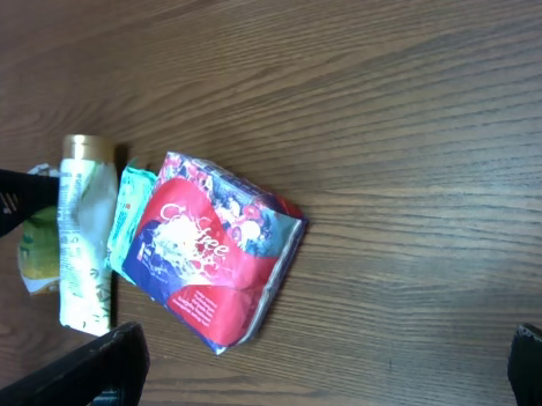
Q1. Compared with the jaws, is the packet located at [220, 230] on the left or the right?
A1. Left.

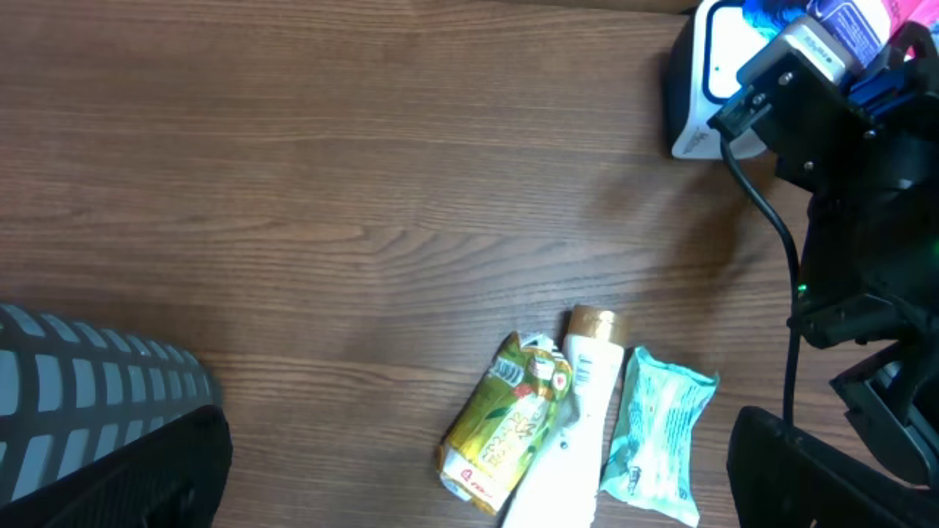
Q2. Compared with the jaws, is the gold cap on the left or the right?
A2. Right.

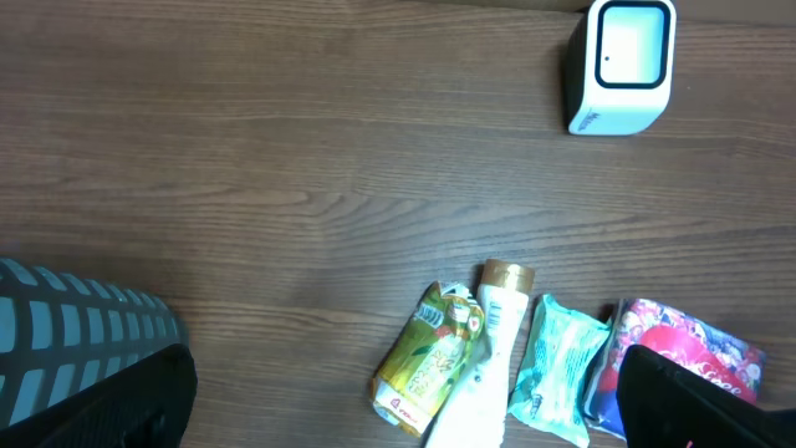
Q3. Compared with the jaws, is the white barcode scanner on the left or the right?
A3. Right.

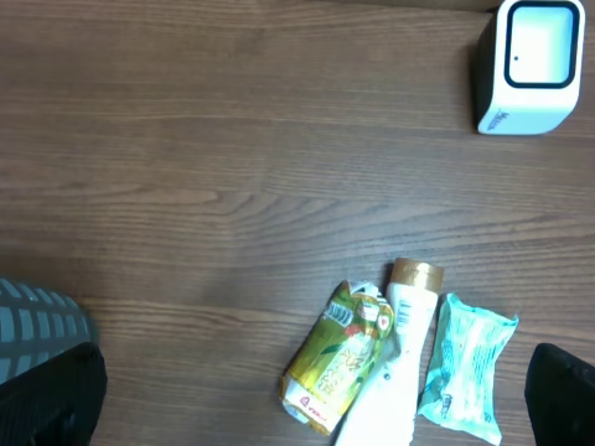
Q4. Compared with the jaws, is the gold cap on the left or the right?
A4. Right.

